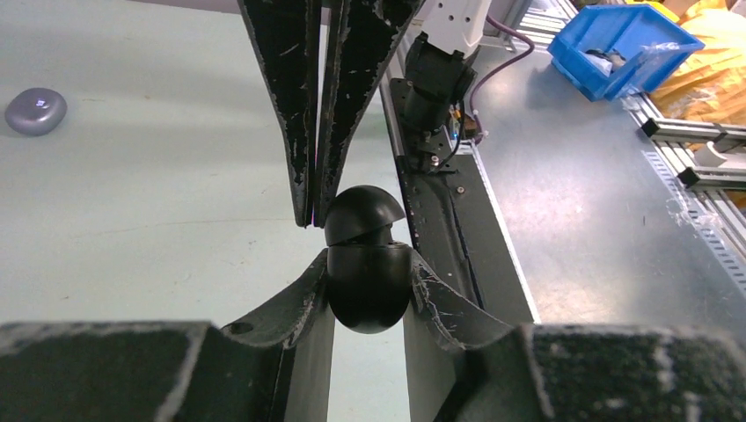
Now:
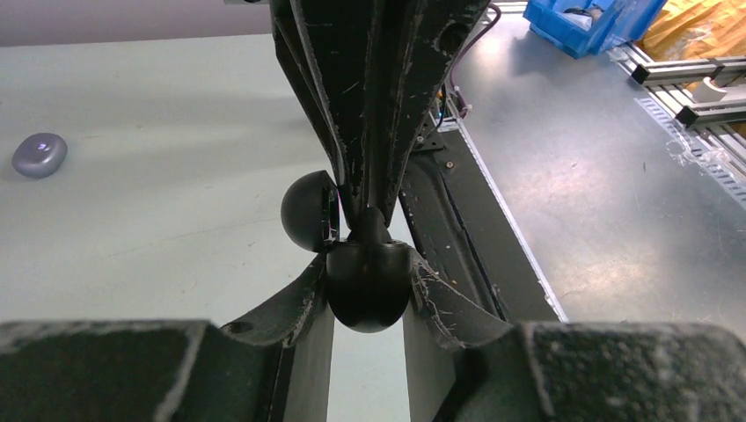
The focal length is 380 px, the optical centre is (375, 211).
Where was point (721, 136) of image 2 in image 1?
[717, 202]
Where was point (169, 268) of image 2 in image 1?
[162, 256]
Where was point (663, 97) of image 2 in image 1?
[668, 153]
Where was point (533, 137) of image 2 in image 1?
[543, 174]
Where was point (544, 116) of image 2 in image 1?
[556, 154]
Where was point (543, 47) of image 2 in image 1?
[561, 83]
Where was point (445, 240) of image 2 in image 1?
[448, 267]
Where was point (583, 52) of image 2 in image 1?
[600, 96]
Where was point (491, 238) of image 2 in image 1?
[492, 272]
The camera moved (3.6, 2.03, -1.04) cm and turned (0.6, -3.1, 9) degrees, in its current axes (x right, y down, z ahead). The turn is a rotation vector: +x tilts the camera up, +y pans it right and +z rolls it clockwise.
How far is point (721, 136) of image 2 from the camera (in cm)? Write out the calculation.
In image 1: (717, 202)
Lens distortion: small
With the camera's turn undone = (717, 202) rotated by (-0.6, 3.1, -9) degrees = (750, 148)
Shift in x = 750 - 721 = 29 px
Pixels from centre = 750 - 375 = 375 px
Depth = (focal length * move right - pixels from centre * move ahead) / shift = (380 * 3.6 - 375 * (-1.04)) / 29 = (1368 - (-390)) / 29 = 1758 / 29 = 60.6 cm
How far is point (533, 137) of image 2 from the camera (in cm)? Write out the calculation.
In image 1: (543, 174)
Lens distortion: small
With the camera's turn undone = (543, 174) rotated by (-0.6, 3.1, -9) degrees = (560, 149)
Shift in x = 560 - 533 = 27 px
Pixels from centre = 560 - 375 = 185 px
Depth = (focal length * move right - pixels from centre * move ahead) / shift = (380 * 3.6 - 185 * (-1.04)) / 27 = (1368 - (-192.4)) / 27 = 1560.4 / 27 = 57.8 cm
